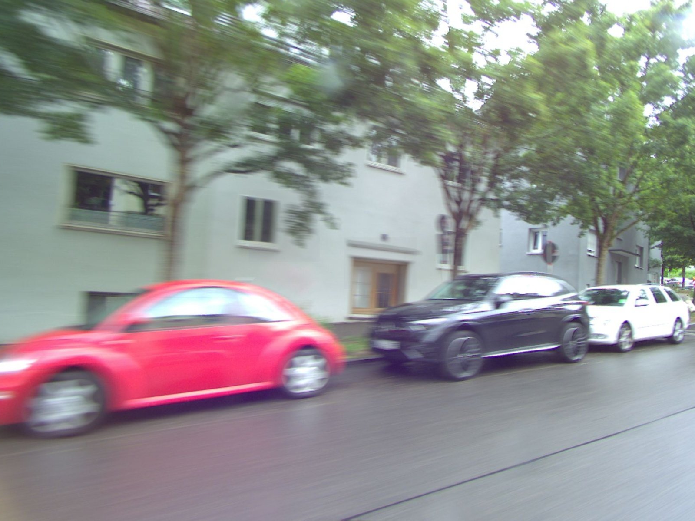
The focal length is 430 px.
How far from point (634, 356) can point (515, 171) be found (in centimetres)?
639

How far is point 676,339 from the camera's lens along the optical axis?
10.4m

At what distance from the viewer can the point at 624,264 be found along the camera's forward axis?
77.4 feet

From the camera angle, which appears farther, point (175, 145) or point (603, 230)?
point (603, 230)

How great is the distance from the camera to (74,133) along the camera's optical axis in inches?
331

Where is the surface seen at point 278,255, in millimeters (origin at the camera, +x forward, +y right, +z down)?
(12060, -1919, -122)

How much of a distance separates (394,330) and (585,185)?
7.87 meters

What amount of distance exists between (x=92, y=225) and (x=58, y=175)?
119 centimetres

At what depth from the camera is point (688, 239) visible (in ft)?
63.8

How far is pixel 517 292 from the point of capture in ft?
25.6

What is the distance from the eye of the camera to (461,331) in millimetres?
6482

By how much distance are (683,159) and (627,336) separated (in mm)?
9238

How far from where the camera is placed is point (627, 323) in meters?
9.32

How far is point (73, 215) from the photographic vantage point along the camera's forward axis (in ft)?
32.5

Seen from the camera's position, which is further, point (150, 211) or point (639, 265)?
point (639, 265)

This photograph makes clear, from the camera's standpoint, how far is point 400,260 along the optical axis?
14.3 meters

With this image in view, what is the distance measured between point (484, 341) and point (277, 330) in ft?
10.8

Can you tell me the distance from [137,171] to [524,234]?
17.8m

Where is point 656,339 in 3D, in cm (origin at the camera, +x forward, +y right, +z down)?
(1056, 782, 192)

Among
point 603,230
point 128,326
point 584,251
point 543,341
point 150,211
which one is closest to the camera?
point 128,326

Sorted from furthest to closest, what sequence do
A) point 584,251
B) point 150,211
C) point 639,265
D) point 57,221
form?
1. point 639,265
2. point 584,251
3. point 150,211
4. point 57,221

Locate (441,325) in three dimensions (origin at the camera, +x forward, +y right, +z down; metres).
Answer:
(6.25, 1.39, 0.92)

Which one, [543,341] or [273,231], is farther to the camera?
[273,231]
